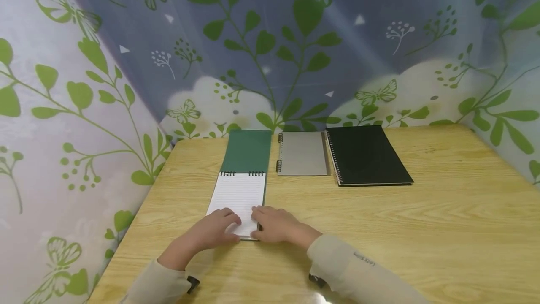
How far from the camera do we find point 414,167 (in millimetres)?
580

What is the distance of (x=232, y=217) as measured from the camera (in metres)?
0.47

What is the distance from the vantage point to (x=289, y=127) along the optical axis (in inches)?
29.39

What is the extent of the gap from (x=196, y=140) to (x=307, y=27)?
54.9 centimetres

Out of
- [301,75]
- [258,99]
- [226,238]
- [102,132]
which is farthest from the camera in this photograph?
[258,99]

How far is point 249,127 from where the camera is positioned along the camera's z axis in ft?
2.46

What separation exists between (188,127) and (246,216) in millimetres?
435

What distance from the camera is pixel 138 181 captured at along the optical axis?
0.58 metres

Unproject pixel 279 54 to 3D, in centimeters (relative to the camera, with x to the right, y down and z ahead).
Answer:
(2.3, -27.6, 54.0)

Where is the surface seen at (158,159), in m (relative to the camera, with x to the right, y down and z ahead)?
(-0.357, 0.028, 0.677)

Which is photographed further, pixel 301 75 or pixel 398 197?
pixel 301 75

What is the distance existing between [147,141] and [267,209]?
1.411ft

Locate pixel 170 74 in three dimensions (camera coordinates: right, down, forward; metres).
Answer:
(-0.291, -0.251, 0.619)

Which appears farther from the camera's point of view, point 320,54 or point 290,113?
point 290,113

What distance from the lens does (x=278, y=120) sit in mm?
715

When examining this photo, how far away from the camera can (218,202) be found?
0.57 metres

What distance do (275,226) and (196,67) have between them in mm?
507

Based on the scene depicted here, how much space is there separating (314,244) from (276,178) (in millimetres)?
267

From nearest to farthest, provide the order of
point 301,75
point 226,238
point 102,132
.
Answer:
point 226,238 → point 102,132 → point 301,75

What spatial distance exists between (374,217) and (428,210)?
0.409 feet

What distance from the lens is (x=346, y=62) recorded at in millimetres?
551

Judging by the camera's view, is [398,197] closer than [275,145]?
Yes

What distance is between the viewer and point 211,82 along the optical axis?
622mm
